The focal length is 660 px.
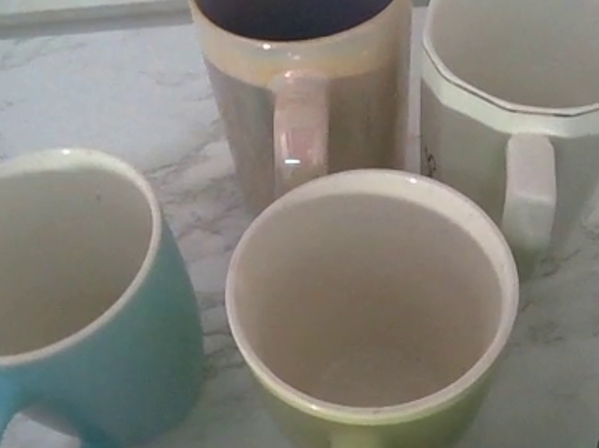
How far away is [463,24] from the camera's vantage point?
0.811 ft

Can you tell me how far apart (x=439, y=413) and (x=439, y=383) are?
9.4 centimetres

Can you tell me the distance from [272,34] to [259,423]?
16.6 cm

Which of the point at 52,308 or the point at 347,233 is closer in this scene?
the point at 347,233

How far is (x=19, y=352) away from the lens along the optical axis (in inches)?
9.23

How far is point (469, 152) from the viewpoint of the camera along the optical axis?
231mm

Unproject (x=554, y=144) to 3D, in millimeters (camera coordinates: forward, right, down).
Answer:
(213, 83, -26)

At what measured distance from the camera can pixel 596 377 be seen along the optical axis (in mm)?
264

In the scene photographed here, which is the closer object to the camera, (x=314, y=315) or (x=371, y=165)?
(x=314, y=315)

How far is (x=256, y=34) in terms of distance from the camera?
0.29 meters

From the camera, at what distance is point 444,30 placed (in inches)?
9.55

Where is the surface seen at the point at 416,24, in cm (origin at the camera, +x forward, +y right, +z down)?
(41.8, 7.3, -12.4)

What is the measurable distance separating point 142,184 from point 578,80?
6.57 inches

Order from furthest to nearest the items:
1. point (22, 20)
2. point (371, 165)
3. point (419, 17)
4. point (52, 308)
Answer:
point (22, 20) > point (419, 17) > point (371, 165) > point (52, 308)

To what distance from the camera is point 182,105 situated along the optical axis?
1.295 ft

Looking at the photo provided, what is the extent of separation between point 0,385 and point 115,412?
0.04 meters

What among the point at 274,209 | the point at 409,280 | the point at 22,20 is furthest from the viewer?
the point at 22,20

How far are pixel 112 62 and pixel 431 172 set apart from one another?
249mm

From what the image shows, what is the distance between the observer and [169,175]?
0.36 meters

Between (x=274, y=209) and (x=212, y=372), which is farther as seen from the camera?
(x=212, y=372)

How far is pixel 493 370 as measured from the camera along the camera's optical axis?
0.562 ft

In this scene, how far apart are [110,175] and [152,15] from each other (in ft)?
0.89

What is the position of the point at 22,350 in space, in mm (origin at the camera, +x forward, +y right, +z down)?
(237, -100, 46)
